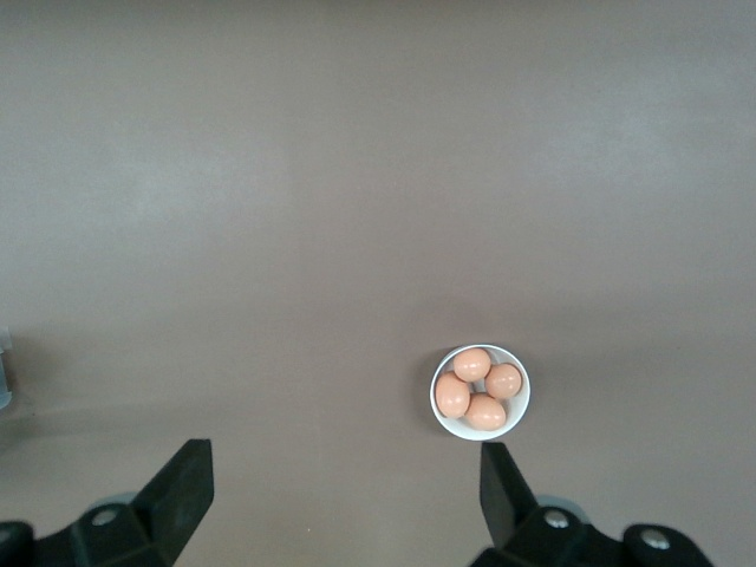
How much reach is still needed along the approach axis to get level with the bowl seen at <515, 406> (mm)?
360 millimetres
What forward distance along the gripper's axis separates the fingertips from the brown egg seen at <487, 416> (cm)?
34.7 centimetres
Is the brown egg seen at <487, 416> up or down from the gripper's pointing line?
Down
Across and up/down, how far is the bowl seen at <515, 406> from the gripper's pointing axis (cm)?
Right 17.3 centimetres, down 12.6 centimetres
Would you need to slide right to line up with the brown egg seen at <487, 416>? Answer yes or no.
Yes
